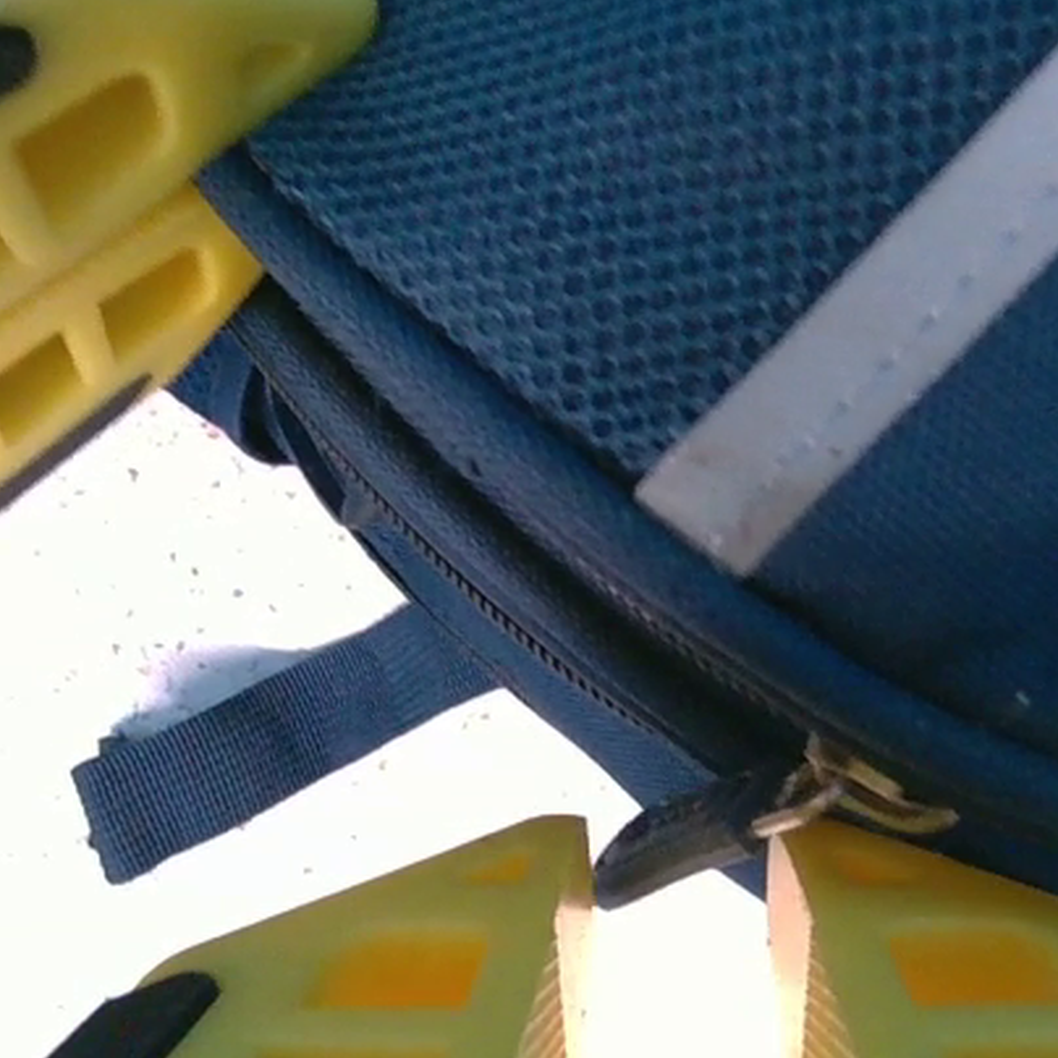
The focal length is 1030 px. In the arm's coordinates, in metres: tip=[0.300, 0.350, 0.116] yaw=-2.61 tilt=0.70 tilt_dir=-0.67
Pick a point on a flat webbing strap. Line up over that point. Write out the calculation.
Flat webbing strap: at (271, 742)
Going straight down, the gripper lands at: (828, 767)
Offset right in the image ≈ -0.112 m
Offset up in the image ≈ 0.003 m
Image right, in the arm's axes = (cos(yaw), sin(yaw)) = (cos(-2.61), sin(-2.61)) = (-0.862, -0.507)
Image up, in the arm's axes = (-sin(yaw), cos(yaw)) = (0.507, -0.862)
Move = offset right × image right + offset up × image up = -0.112 × (-0.862, -0.507) + 0.003 × (0.507, -0.862) = (0.098, 0.054) m
Goal = tip + move = (0.300, 0.350) + (0.098, 0.054) = (0.398, 0.404) m
Length of the move = √(0.098² + 0.054²) = 0.112 m
Lined up before the move (within 0.02 m)? 0.112 ≥ 0.02, so no
